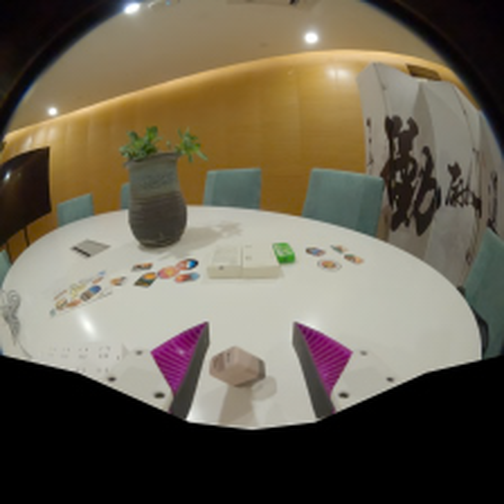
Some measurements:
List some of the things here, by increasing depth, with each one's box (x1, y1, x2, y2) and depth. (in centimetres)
pink polyhedral stone: [209, 346, 266, 387], 15.6 cm
colourful round sticker: [176, 272, 200, 284], 40.5 cm
white box: [243, 245, 281, 279], 40.7 cm
white box: [207, 245, 241, 279], 40.8 cm
green leafy plant: [119, 126, 207, 162], 42.0 cm
colourful round sticker: [158, 266, 178, 279], 43.3 cm
colourful round sticker: [317, 259, 342, 270], 44.3 cm
colourful round sticker: [176, 259, 198, 270], 46.3 cm
green box: [272, 243, 295, 263], 47.3 cm
dark ceramic vase: [124, 153, 187, 248], 49.5 cm
gray notebook: [72, 241, 110, 256], 58.5 cm
teal chair: [302, 169, 385, 236], 98.0 cm
teal chair: [202, 169, 261, 209], 139.6 cm

